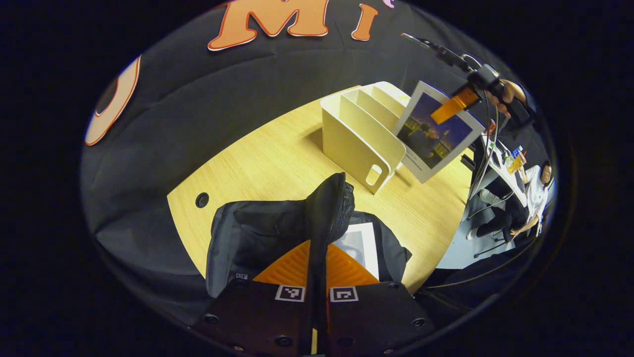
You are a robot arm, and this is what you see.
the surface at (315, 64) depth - 421 millimeters
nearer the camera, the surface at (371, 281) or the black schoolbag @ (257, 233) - The surface at (371, 281)
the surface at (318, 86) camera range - 547 millimeters
